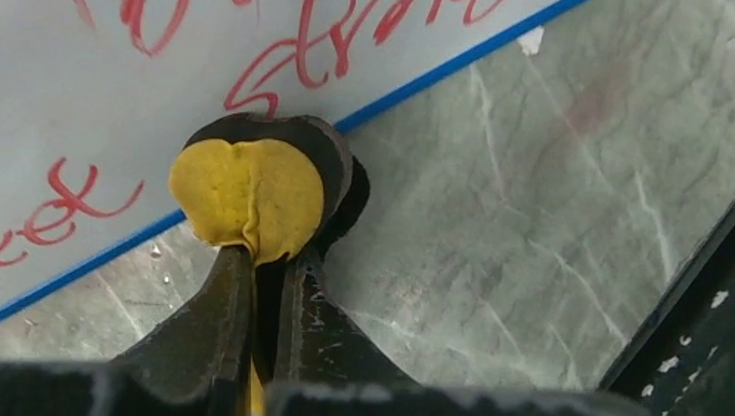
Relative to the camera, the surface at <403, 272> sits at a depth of 17.4 centimeters.
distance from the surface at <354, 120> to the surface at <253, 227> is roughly 5.4 centimeters
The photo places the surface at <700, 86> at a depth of 17.5 centimeters.
